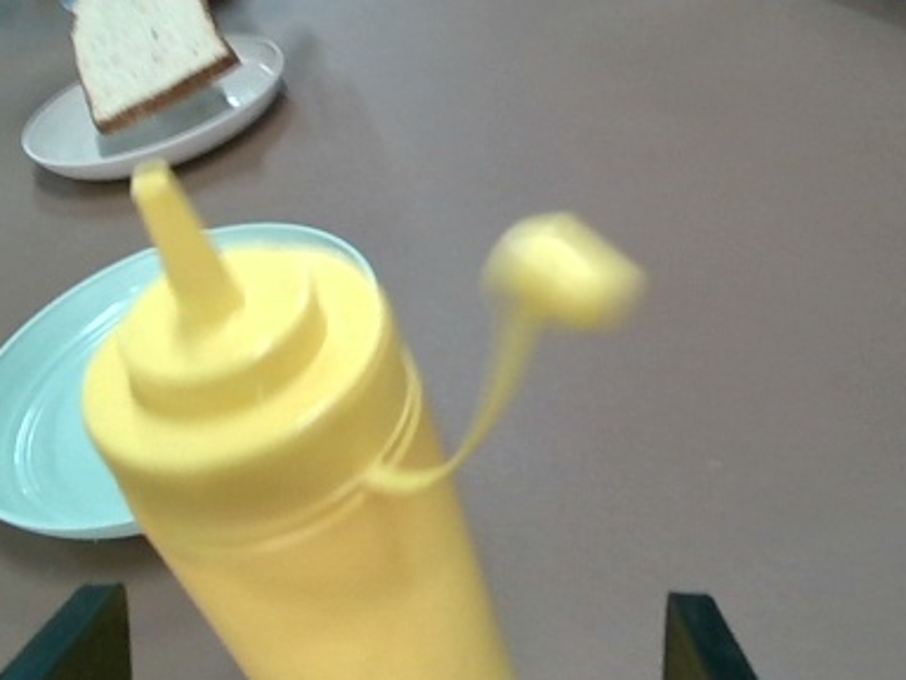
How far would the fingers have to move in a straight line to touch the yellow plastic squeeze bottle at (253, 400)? around 49 mm
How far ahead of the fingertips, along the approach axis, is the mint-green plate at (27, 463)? around 230 mm
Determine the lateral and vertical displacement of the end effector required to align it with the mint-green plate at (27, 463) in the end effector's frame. left 178 mm, then down 47 mm
